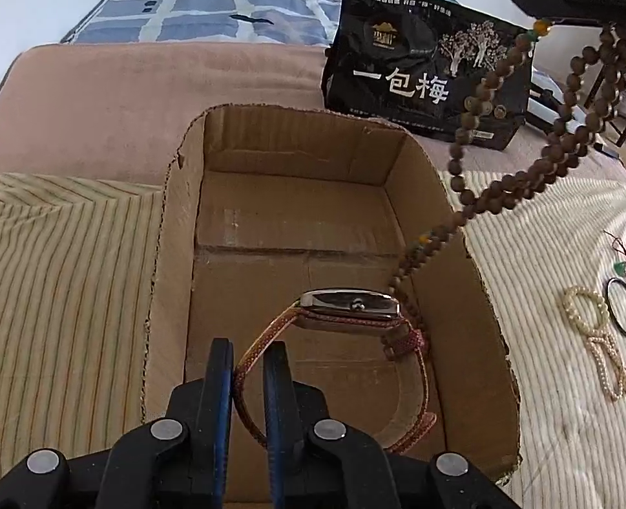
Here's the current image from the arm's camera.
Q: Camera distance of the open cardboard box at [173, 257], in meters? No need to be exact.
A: The open cardboard box at [173, 257] is at a depth of 0.21 m.
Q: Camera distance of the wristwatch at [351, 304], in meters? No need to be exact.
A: The wristwatch at [351, 304] is at a depth of 0.12 m.
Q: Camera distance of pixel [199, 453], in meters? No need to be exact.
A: Pixel [199, 453] is at a depth of 0.07 m.
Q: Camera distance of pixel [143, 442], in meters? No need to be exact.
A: Pixel [143, 442] is at a depth of 0.07 m.
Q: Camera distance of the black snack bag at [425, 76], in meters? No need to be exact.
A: The black snack bag at [425, 76] is at a depth of 0.38 m.
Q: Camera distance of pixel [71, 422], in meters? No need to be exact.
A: Pixel [71, 422] is at a depth of 0.17 m.
